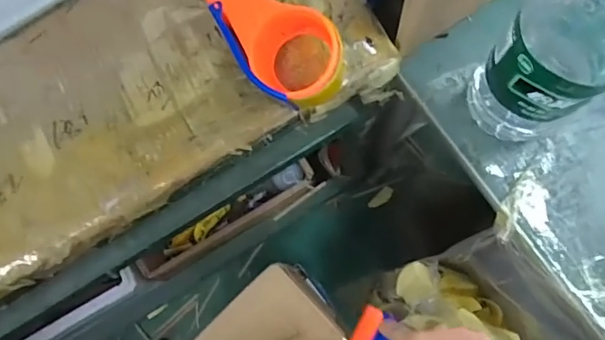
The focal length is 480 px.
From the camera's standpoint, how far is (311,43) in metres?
0.48

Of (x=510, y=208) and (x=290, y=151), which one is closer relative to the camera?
(x=510, y=208)

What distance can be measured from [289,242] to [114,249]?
633mm

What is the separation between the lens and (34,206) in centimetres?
47.6

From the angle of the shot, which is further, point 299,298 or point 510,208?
point 299,298

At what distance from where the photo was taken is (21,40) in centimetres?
50.6

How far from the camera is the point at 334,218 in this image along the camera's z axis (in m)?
1.22

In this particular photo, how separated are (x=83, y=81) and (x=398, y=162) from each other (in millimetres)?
931

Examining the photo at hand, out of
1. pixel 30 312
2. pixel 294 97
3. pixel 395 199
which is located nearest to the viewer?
pixel 294 97

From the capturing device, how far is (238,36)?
16.75 inches

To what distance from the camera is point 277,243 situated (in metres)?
1.21

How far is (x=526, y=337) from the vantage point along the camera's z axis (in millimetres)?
735

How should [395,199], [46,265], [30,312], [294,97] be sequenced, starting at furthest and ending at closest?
[395,199]
[30,312]
[46,265]
[294,97]

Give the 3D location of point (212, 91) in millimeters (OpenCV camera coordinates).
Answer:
(-90, -79, 484)

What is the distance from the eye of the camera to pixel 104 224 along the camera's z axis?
0.47 meters

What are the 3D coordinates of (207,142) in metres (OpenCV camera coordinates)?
(-0.093, -0.027, 0.474)

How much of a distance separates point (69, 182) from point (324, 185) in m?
0.72

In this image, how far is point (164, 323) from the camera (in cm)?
121.4

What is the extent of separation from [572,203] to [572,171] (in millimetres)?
36

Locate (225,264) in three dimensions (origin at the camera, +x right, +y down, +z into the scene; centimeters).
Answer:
(-19.2, 23.5, 121.6)

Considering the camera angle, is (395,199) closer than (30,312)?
No

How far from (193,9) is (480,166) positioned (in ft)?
1.18

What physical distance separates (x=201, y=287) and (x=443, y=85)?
34.71 inches
